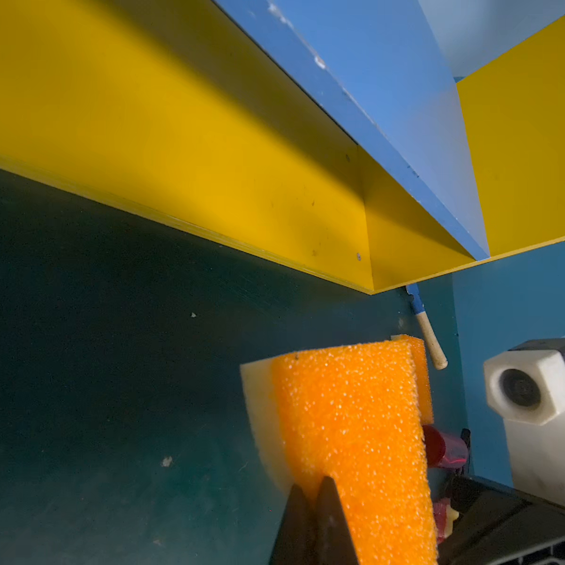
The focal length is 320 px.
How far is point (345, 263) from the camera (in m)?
0.354
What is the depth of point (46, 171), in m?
0.158
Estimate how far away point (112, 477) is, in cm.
16.4
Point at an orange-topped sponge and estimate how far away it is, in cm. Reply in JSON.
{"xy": [334, 415], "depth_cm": 9.4}
